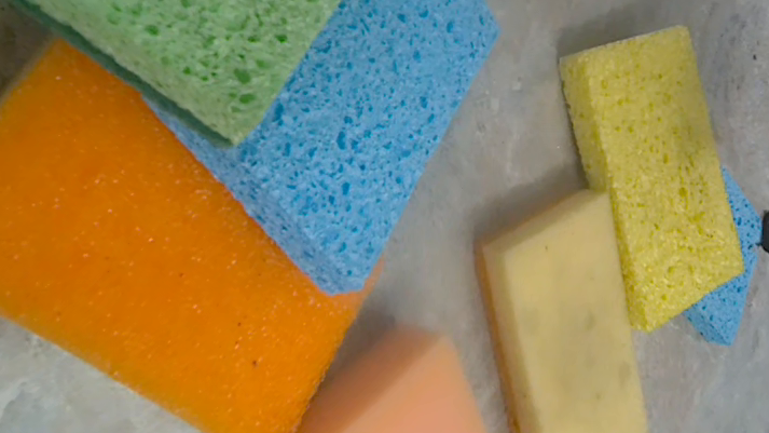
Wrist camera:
> What's your best estimate of how long the pale yellow sponge at (x=632, y=84) is?
4.7 inches.
> I'm trying to figure out if the orange sponge at (x=78, y=225) or the blue sponge at (x=323, y=175) is closer to the camera. Which?
The orange sponge.
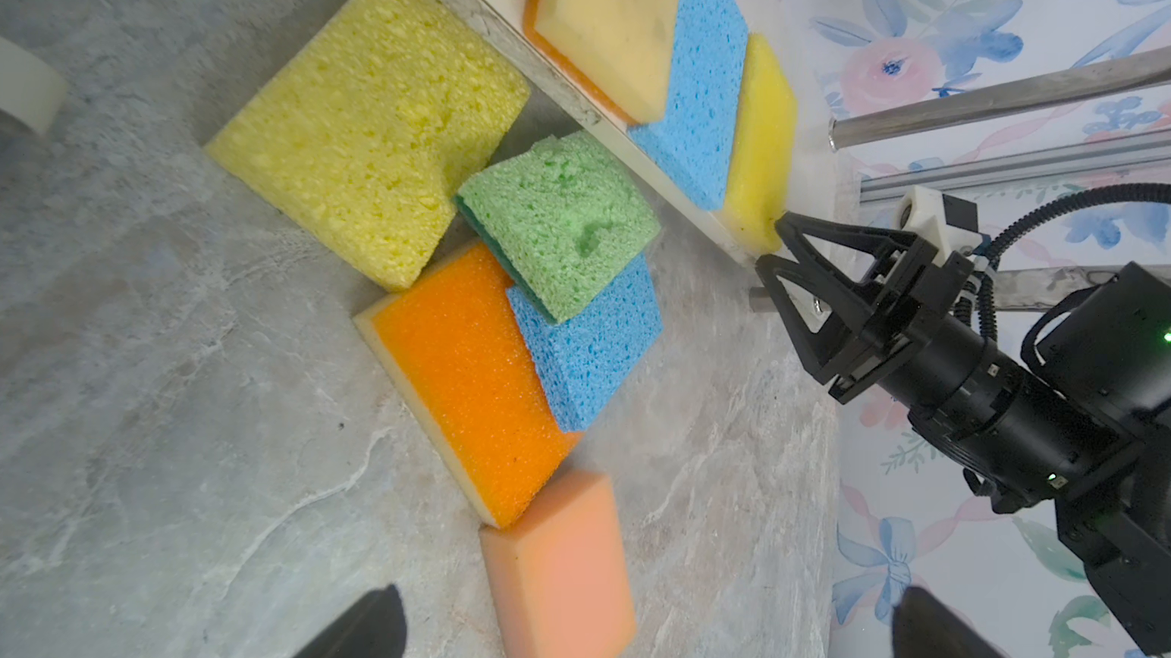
> What's your best estimate of how long the orange sponge at (x=443, y=335) is?
4.5 inches.
> I'm trying to figure out if the blue sponge at (x=685, y=142) or the yellow sponge at (x=357, y=142) is closer to the camera. Which?
The yellow sponge.
